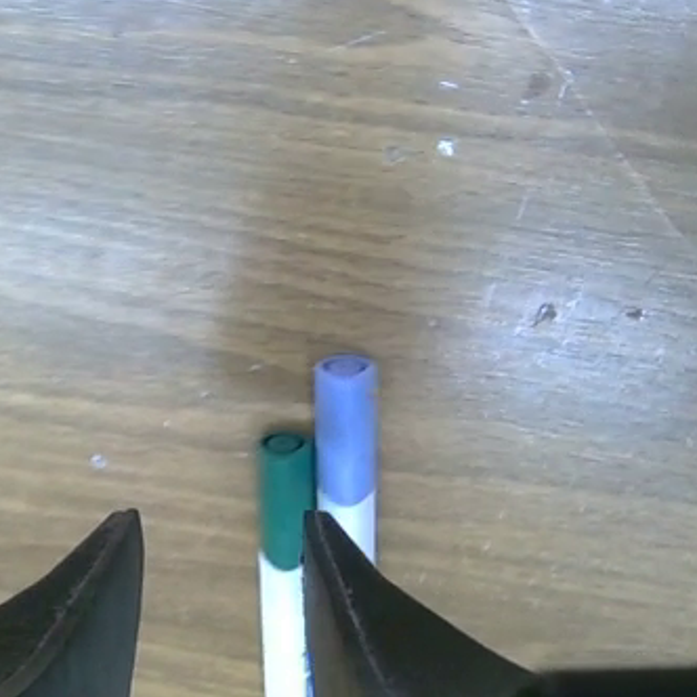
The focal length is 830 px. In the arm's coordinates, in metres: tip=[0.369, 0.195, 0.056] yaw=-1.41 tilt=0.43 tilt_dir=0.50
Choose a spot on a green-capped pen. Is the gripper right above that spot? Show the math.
Green-capped pen: pixel (286, 628)
Spot straight below the gripper: (253, 428)
Error right in the picture ≈ 0.009 m
Error up in the picture ≈ -0.052 m
Picture right, in the arm's axes = (cos(yaw), sin(yaw)) = (cos(-1.41), sin(-1.41)) = (0.160, -0.987)
Picture up, in the arm's axes = (-sin(yaw), cos(yaw)) = (0.987, 0.160)
Move = error right · picture right + error up · picture up = 0.009 · (0.160, -0.987) + (-0.052) · (0.987, 0.160) = (-0.050, -0.017) m
New position = tip + move = (0.369, 0.195) + (-0.050, -0.017) = (0.319, 0.178) m
Length of the move = √((-0.050)² + (-0.017)²) = 0.053 m
Lined up (within 0.02 m)? 0.053 ≥ 0.02, so no
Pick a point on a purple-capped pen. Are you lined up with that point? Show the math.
Purple-capped pen: pixel (345, 448)
Spot straight below the gripper: (253, 428)
Error right in the picture ≈ 0.021 m
Error up in the picture ≈ 0.001 m
Picture right, in the arm's axes = (cos(yaw), sin(yaw)) = (cos(-1.41), sin(-1.41)) = (0.160, -0.987)
Picture up, in the arm's axes = (-sin(yaw), cos(yaw)) = (0.987, 0.160)
Move = error right · picture right + error up · picture up = 0.021 · (0.160, -0.987) + 0.001 · (0.987, 0.160) = (0.004, -0.021) m
New position = tip + move = (0.369, 0.195) + (0.004, -0.021) = (0.373, 0.174) m
Length of the move = √(0.004² + (-0.021)²) = 0.021 m
Lined up (within 0.02 m)? 0.021 ≥ 0.02, so no
